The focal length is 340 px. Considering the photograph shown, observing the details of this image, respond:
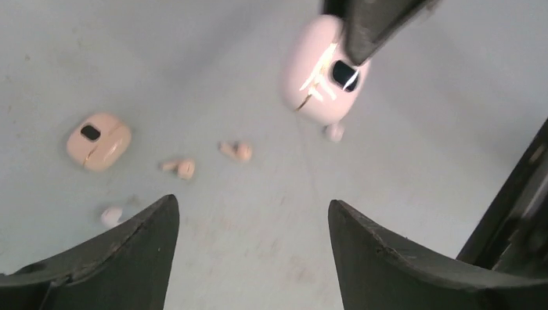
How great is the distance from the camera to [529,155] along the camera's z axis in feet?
1.347

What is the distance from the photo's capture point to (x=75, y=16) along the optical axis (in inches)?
14.02

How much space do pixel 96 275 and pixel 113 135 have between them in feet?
0.822

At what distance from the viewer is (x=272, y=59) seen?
382 millimetres

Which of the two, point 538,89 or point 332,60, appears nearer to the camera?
point 332,60

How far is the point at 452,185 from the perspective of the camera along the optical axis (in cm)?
37.1

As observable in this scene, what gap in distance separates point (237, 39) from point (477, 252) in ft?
1.133

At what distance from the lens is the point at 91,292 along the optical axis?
0.072 m

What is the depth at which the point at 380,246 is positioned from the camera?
9.4cm

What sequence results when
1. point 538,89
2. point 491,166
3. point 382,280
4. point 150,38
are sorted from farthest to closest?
point 538,89
point 491,166
point 150,38
point 382,280

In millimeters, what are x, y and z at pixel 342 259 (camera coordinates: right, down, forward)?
(26, 40, 127)

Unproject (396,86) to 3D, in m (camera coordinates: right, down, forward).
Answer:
(0.142, -0.079, 0.401)

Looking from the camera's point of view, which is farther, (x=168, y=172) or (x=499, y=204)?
(x=499, y=204)

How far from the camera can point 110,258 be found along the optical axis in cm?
8.2

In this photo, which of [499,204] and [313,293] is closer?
[313,293]

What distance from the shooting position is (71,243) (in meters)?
0.282

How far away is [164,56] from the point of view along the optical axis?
359 mm

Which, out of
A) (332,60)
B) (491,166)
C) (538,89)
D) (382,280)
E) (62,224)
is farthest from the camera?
(538,89)

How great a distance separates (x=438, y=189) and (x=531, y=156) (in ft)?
0.462

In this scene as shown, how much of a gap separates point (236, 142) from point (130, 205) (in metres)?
0.119

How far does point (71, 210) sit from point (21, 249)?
50 mm

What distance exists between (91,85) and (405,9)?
0.297 meters

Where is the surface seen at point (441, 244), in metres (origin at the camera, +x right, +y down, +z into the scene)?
(0.170, 0.091, 0.346)
